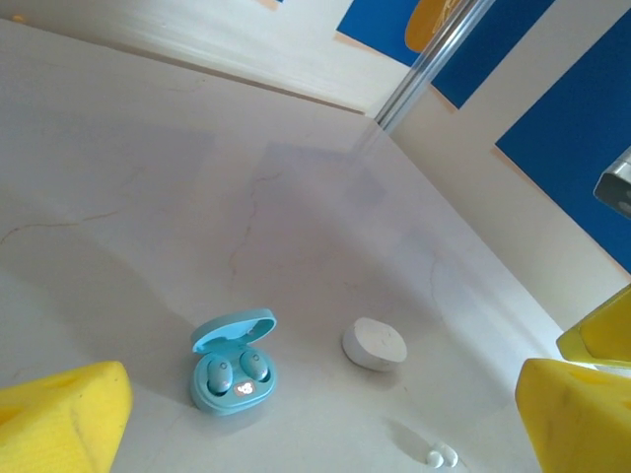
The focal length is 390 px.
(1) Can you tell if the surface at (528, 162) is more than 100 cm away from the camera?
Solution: no
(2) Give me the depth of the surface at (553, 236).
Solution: It's roughly 70.7 cm from the lens.
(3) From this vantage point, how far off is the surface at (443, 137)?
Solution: I'd say 84.9 cm.
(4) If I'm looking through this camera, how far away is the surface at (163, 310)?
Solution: 27.7 cm or so.
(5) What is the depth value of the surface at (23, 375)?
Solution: About 20.7 cm.
